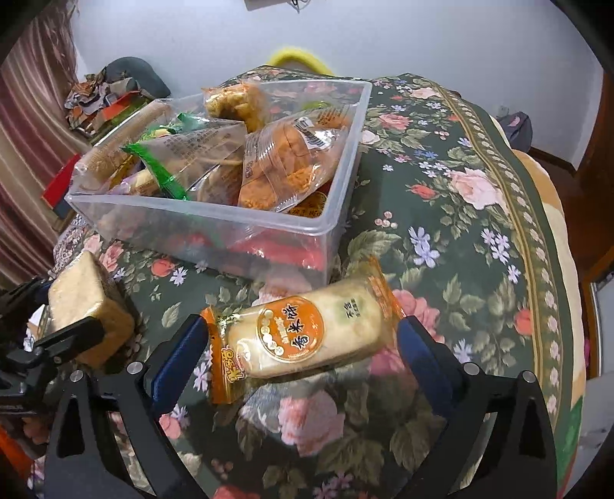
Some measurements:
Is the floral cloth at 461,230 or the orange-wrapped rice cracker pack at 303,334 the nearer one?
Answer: The orange-wrapped rice cracker pack is the nearer one.
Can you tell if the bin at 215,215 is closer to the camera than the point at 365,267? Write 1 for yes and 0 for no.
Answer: 1
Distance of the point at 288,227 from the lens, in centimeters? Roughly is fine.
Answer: 8 centimeters from the camera.
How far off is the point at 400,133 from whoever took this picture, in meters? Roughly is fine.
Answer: It's about 0.24 meters away.
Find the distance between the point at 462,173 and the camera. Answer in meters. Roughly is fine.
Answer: Somewhere near 0.17 meters.
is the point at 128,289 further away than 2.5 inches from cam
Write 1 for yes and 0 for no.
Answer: 1
